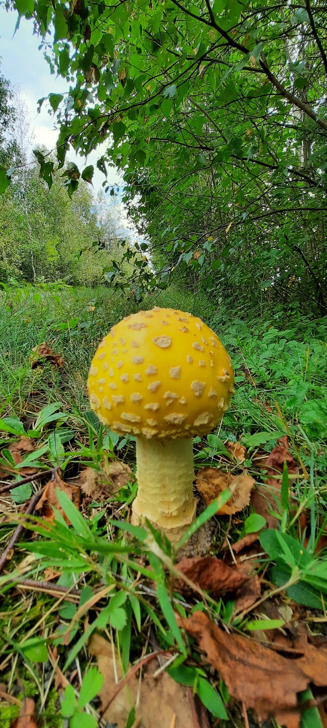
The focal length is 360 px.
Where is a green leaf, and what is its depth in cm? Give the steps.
Pixel: (126, 638)
Opposite edges: (125, 673), (128, 603)
Size in the image = √((128 - 125)² + (673 - 603)²) = 70 px
Physical size ≈ 3.0 cm
Depth = focal length × physical size / size in the image = 360 × 3.0 / 70 = 15.4 cm
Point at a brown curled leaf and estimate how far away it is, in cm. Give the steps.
Pixel: (209, 575)
Opposite edges: (176, 568), (248, 578)
Size in the image = √((248 - 176)² + (578 - 568)²) = 73 px
Physical size ≈ 3.4 cm
Depth = focal length × physical size / size in the image = 360 × 3.4 / 73 = 16.8 cm
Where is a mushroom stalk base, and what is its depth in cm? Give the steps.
Pixel: (165, 485)
Opposite edges: (162, 440), (173, 542)
Size in the image = √((173 - 162)² + (542 - 440)²) = 103 px
Physical size ≈ 5.9 cm
Depth = focal length × physical size / size in the image = 360 × 5.9 / 103 = 20.6 cm
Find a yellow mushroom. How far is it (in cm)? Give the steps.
Pixel: (163, 403)
Opposite edges: (156, 307), (174, 541)
Size in the image = √((174 - 156)² + (541 - 307)²) = 235 px
Physical size ≈ 11.7 cm
Depth = focal length × physical size / size in the image = 360 × 11.7 / 235 = 17.9 cm
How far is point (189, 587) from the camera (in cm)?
16.9
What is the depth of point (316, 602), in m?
0.166
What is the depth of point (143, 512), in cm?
21.5
